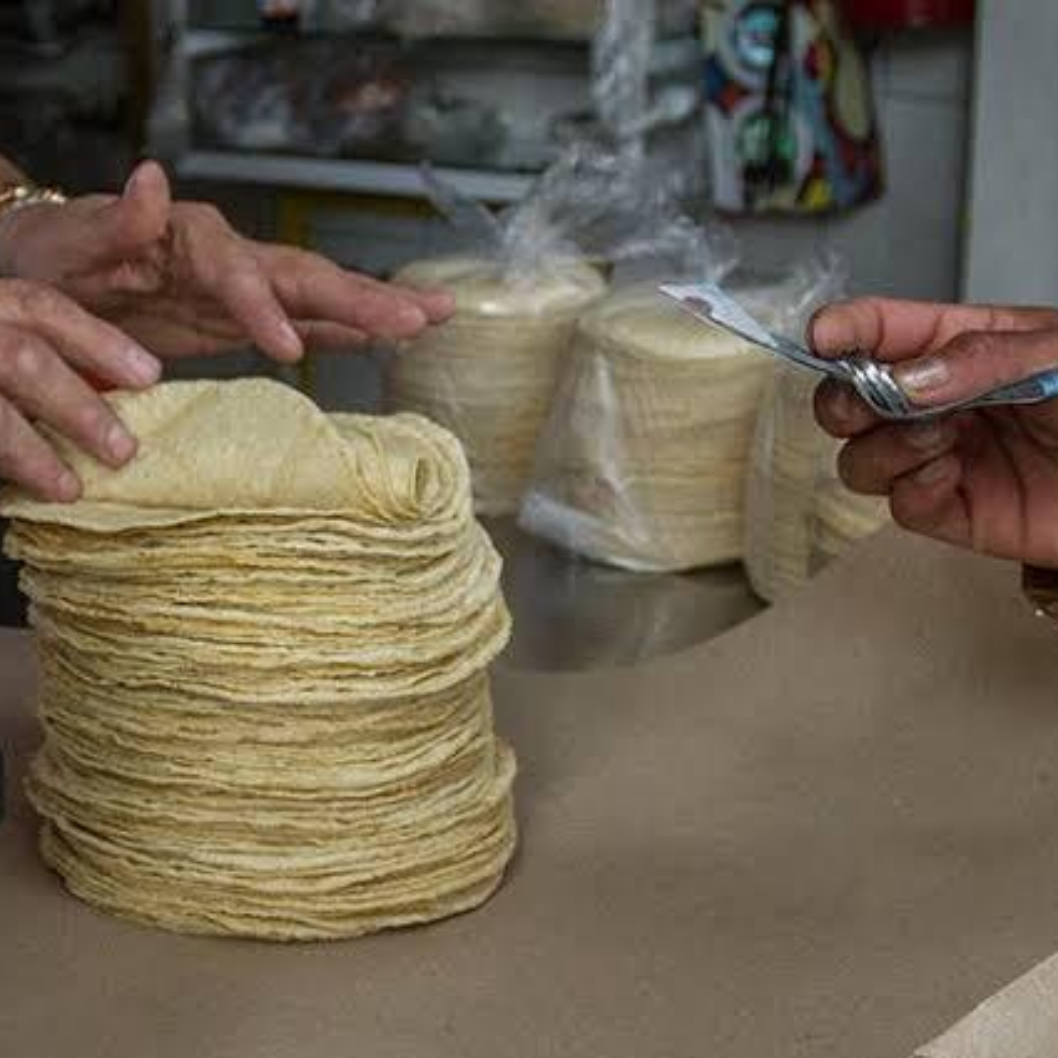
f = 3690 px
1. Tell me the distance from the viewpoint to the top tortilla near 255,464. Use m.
1.138 m
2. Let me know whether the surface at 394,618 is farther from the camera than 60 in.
no
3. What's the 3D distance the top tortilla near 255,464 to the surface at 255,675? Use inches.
2.6 in
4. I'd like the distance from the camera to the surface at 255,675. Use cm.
112.3 cm
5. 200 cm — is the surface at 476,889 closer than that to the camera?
yes
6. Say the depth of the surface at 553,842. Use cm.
121.6 cm
